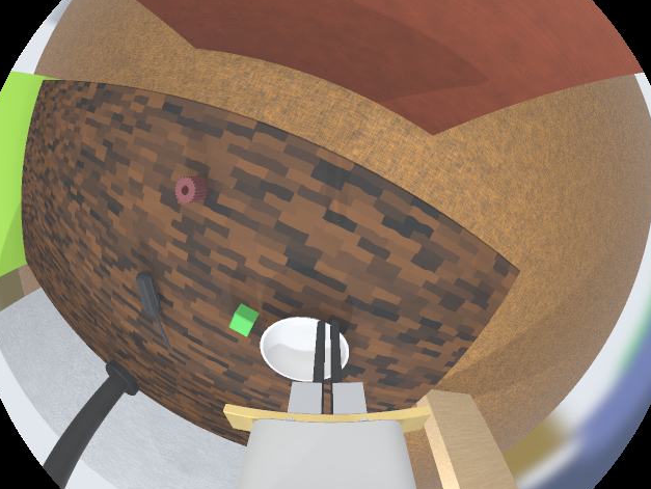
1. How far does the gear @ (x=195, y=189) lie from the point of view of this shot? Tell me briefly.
The depth of the gear @ (x=195, y=189) is 165 millimeters.
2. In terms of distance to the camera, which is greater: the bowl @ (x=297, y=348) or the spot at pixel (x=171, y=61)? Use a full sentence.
Looking at the bowl @ (x=297, y=348) and the spot at pixel (x=171, y=61), the one further back is the spot at pixel (x=171, y=61).
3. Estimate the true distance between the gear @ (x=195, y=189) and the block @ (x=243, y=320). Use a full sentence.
The 3D distance between the gear @ (x=195, y=189) and the block @ (x=243, y=320) comes to 126 millimeters.
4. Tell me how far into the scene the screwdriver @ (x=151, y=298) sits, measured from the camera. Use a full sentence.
From where the picture was taken, the screwdriver @ (x=151, y=298) is about 199 millimeters away.
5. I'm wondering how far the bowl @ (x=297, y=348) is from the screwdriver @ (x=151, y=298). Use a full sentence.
The straight-line distance between the screwdriver @ (x=151, y=298) and the bowl @ (x=297, y=348) is 179 millimeters.
